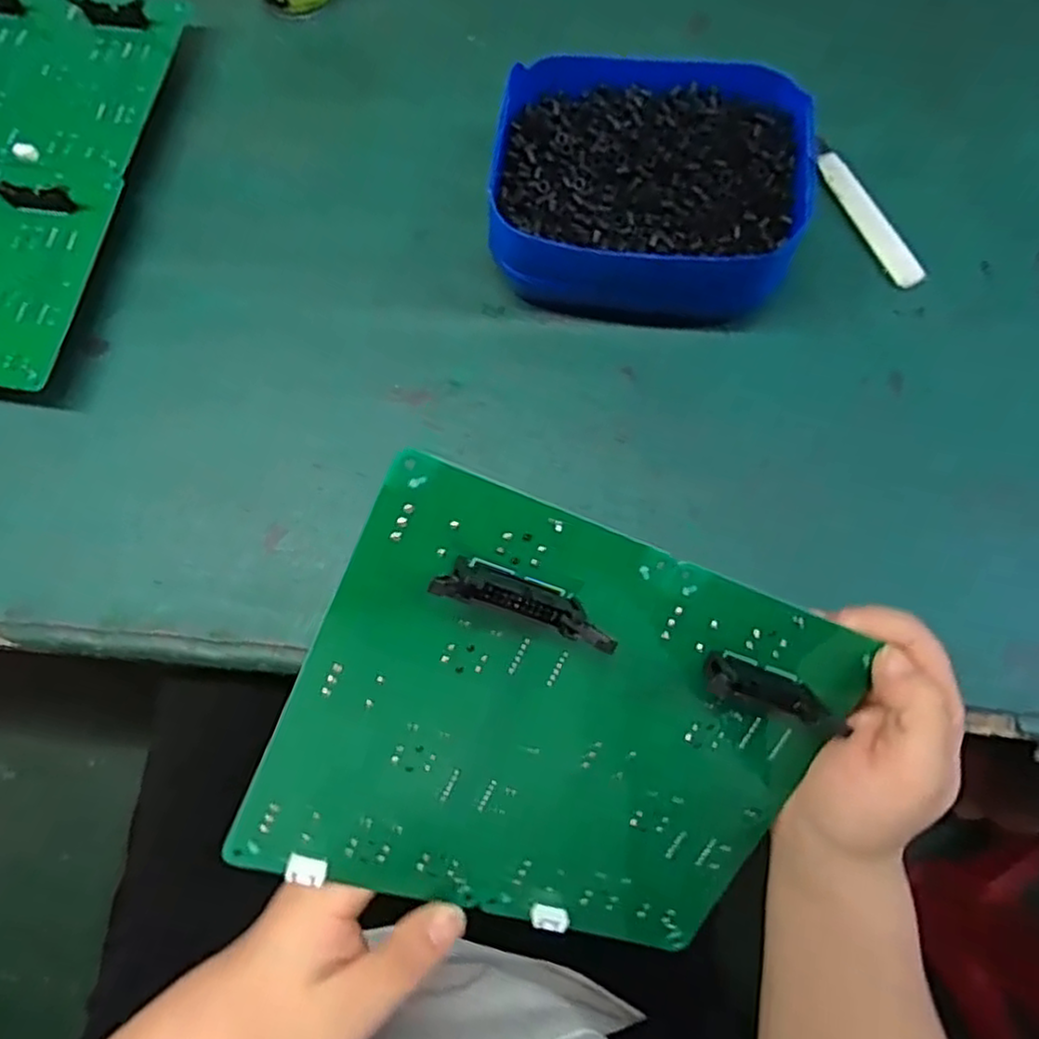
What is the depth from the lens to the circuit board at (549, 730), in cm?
24.8
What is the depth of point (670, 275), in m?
0.421
